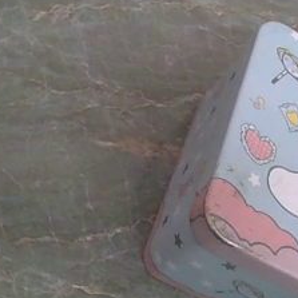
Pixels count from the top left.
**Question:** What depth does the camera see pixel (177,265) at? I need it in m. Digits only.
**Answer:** 0.24

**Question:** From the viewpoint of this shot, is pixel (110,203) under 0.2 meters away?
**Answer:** No.

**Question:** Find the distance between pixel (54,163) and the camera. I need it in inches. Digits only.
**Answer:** 11

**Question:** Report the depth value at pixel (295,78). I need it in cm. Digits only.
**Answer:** 25

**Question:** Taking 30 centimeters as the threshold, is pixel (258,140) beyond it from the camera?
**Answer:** No.

